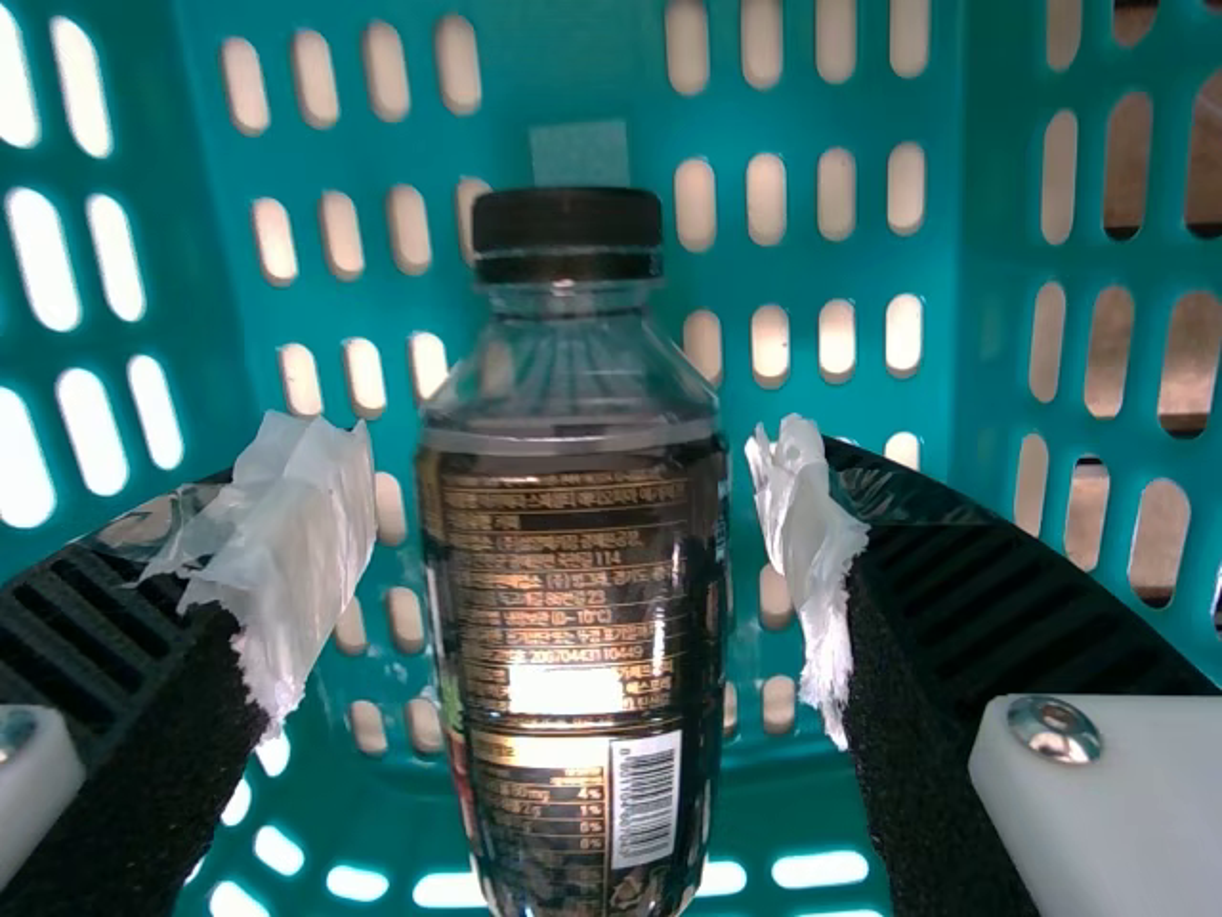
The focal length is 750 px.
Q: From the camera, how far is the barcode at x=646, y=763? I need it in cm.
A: 15.1 cm
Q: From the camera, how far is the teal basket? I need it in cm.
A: 19.4 cm
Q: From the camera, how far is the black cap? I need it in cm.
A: 14.0 cm
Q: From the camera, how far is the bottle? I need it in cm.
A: 13.5 cm
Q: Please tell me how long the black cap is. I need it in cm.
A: 3.7 cm
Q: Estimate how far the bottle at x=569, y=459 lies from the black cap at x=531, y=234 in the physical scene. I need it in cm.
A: 4.3 cm
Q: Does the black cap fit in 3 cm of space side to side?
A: Yes
